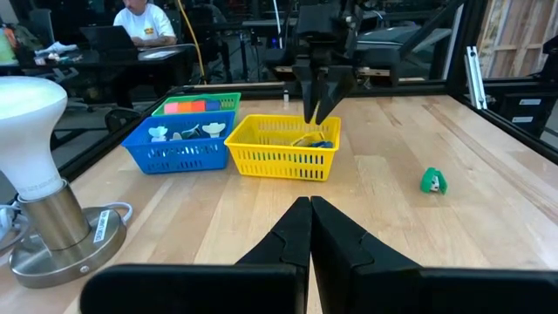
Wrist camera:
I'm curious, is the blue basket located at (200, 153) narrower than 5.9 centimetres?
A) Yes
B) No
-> B
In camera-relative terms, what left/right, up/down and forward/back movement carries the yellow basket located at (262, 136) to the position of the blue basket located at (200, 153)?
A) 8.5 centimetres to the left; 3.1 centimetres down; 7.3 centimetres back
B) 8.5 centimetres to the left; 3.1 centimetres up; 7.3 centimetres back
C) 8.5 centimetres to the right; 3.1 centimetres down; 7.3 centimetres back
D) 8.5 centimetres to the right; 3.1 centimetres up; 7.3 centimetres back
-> A
